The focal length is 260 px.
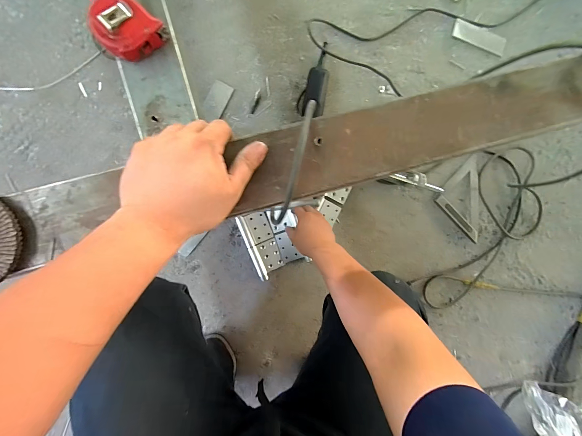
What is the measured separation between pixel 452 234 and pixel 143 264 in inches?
30.64

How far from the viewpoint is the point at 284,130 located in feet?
0.922

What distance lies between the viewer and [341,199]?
0.709m

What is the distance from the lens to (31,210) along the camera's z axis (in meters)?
0.262

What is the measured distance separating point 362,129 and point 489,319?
814 millimetres

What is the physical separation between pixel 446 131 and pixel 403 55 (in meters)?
0.574

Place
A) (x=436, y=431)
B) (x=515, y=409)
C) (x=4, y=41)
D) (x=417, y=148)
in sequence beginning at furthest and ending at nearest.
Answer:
(x=515, y=409)
(x=4, y=41)
(x=417, y=148)
(x=436, y=431)

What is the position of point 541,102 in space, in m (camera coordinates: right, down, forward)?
(0.286, -0.132, 0.302)

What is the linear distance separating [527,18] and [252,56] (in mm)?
795

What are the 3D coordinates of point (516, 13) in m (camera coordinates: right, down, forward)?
(0.645, -0.587, 0.758)

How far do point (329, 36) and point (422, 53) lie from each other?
0.267m

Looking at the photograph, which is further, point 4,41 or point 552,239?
point 552,239

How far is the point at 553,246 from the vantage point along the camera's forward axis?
0.787 m

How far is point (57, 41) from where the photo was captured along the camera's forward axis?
2.170ft

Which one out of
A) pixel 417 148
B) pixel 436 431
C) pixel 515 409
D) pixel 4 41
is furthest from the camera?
pixel 515 409

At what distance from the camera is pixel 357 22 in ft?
2.317

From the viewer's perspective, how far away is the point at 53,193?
26.5cm

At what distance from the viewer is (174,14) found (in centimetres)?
65.6

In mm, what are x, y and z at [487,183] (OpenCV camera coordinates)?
(561, -98, 754)

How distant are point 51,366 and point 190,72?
683 mm

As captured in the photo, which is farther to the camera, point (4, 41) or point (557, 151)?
point (557, 151)

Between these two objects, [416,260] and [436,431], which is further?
[416,260]

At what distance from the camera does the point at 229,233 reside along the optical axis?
69.2 centimetres
